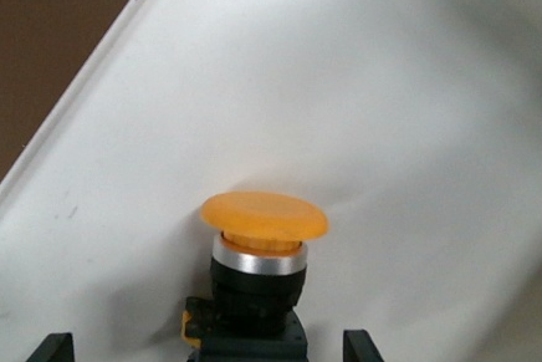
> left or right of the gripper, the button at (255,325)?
right
